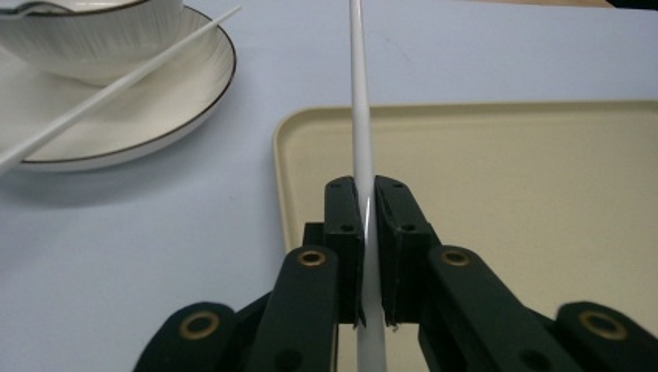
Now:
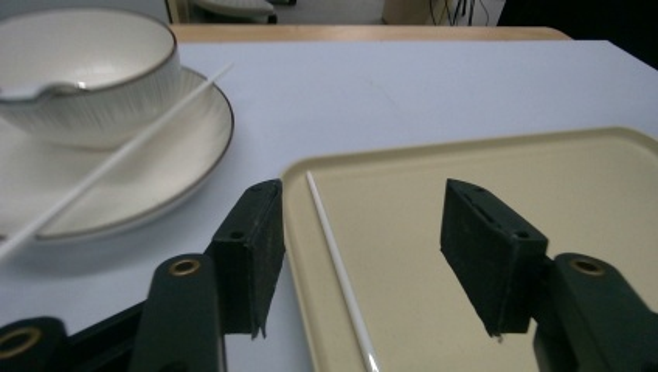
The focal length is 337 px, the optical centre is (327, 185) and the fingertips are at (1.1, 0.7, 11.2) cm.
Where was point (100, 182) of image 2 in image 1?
[94, 115]
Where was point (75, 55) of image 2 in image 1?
out of view
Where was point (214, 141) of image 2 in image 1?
[215, 85]
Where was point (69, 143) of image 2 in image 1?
[66, 74]
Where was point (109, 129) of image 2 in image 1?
[104, 60]
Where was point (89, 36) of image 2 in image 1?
out of view
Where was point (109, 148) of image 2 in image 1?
[107, 82]
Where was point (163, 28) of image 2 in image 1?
out of view
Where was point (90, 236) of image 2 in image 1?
[77, 164]
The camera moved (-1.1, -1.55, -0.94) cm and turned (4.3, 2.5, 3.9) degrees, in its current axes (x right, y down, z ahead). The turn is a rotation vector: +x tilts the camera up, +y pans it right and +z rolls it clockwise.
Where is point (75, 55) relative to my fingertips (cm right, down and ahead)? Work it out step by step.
In image 1: out of view, so can't triangulate
Estimated depth: about 24.4 cm
Right of the camera: about -18.5 cm
Down from the camera: about -9.6 cm
Offset = (right, down, depth) - fingertips = (-18.5, -9.6, 24.4) - (1.1, 0.7, 11.2) = (-19.6, -10.3, 13.2) cm
Is that point where the fingertips would close? no
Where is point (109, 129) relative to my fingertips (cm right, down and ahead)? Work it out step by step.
In image 1: (104, 60)
Lens distortion: small
Without the rotation = (104, 60) rotated by (-4.3, -2.5, -3.9) degrees = (80, 101)
Shift in x = 80 - 109 = -29 px
Pixels from centre = 80 - 327 = -247 px
Depth = (focal length * move right - pixels from centre * move ahead) / shift = (337 * (-1.1) - (-247) * (-0.94)) / (-29) = (-370.7 - 232.18) / (-29) = -602.88 / (-29) = 20.8 cm
Right of the camera: about -13.6 cm
Down from the camera: about -3.5 cm
Offset = (right, down, depth) - fingertips = (-13.6, -3.5, 20.8) - (1.1, 0.7, 11.2) = (-14.7, -4.2, 9.6) cm
Is that point where the fingertips would close? no
